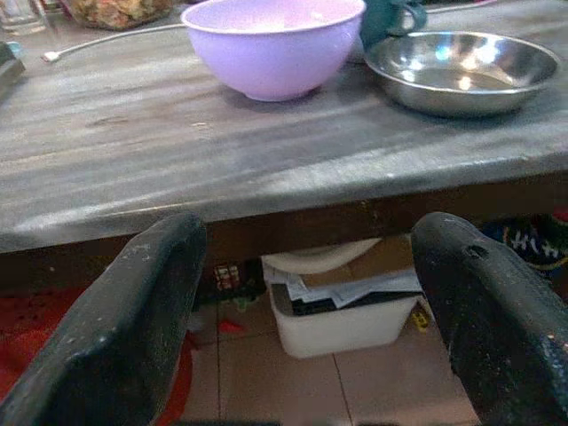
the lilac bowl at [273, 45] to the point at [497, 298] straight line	22.2 cm
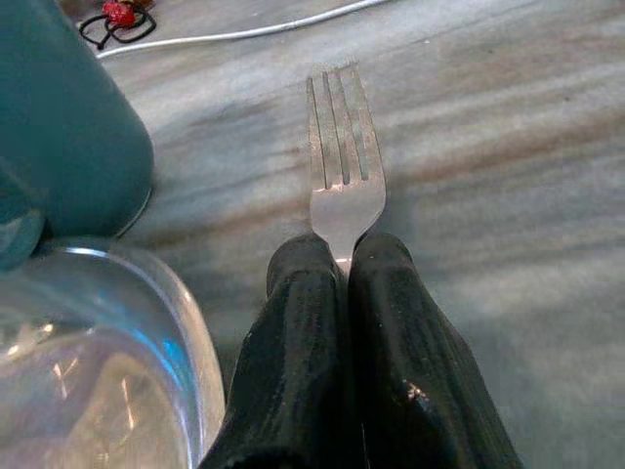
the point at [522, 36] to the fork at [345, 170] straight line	9.6 cm
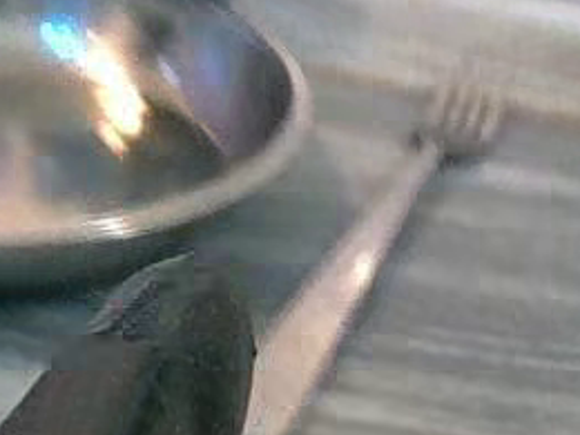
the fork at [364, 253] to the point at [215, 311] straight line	12.9 cm
